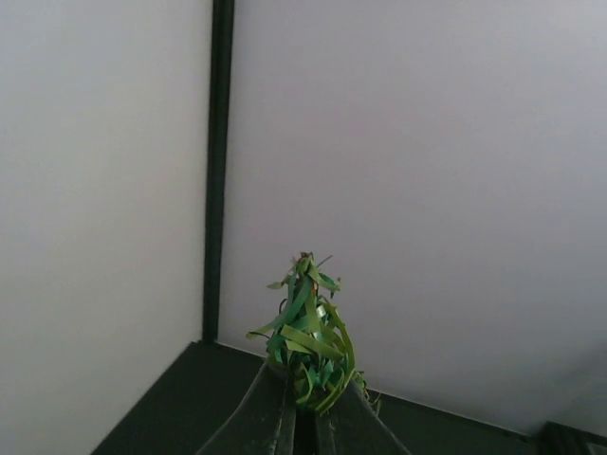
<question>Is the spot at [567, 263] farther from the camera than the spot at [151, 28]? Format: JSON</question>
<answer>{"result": true}</answer>
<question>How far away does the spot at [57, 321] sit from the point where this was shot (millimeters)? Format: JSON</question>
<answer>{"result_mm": 442}</answer>
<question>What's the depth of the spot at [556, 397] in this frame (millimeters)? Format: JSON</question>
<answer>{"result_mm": 709}</answer>
